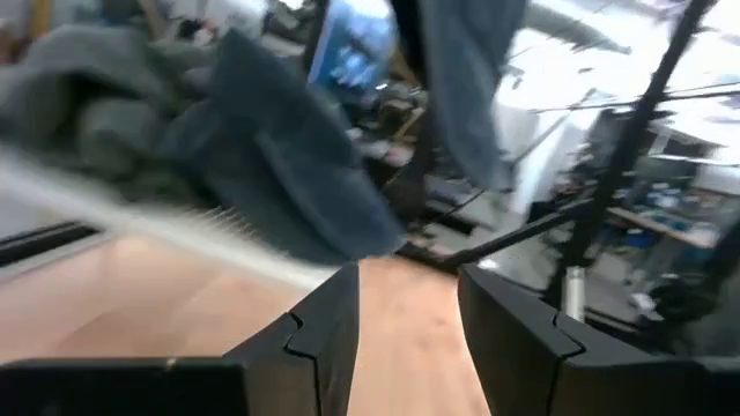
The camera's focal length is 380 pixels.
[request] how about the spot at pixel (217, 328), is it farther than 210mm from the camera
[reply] yes
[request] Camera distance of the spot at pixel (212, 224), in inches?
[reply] 10.5in
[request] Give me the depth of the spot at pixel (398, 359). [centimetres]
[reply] 42.1cm
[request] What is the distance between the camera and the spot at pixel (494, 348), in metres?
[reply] 0.082m
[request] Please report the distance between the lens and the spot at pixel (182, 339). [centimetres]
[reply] 34.1cm
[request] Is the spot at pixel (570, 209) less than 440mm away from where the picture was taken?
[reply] no
